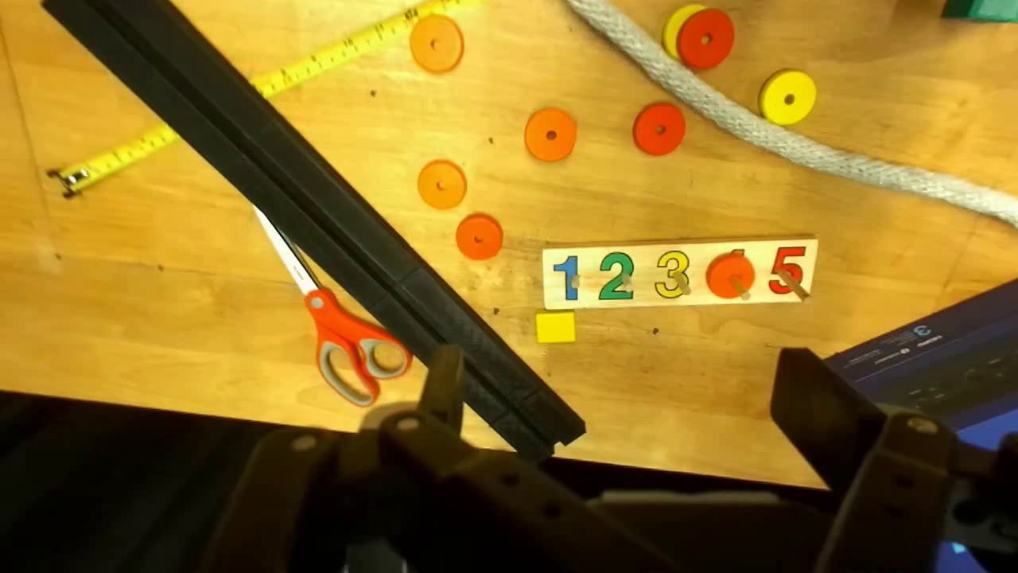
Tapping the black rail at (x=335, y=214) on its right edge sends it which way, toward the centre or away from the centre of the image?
Away from the centre

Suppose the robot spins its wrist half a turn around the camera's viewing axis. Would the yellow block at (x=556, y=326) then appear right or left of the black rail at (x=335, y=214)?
Left

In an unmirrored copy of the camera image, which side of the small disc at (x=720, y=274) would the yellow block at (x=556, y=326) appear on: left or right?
Left

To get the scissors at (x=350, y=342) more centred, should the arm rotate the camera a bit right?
No

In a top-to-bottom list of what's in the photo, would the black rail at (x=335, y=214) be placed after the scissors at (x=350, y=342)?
No

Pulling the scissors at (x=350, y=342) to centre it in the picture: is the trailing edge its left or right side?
Left

